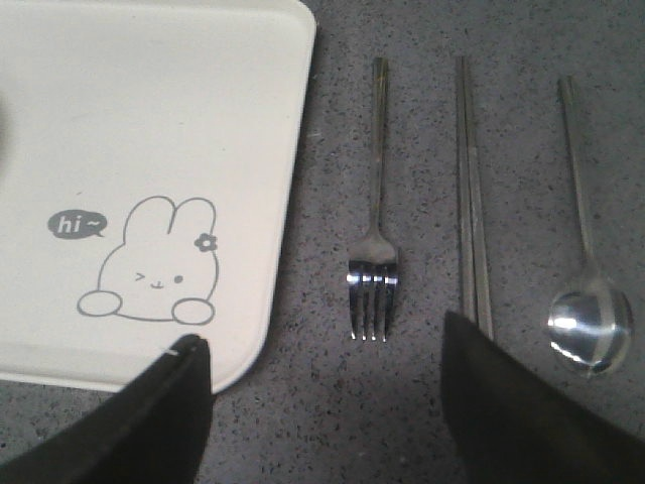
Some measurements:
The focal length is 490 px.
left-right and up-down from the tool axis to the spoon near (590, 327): Go 5 inches to the right and 2 inches down.
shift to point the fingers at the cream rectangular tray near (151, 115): 4 inches to the left and 1 inch up.
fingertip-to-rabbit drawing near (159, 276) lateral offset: 3 inches to the left.
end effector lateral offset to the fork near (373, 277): 1 inch to the right.
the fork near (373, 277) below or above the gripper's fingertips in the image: Above.
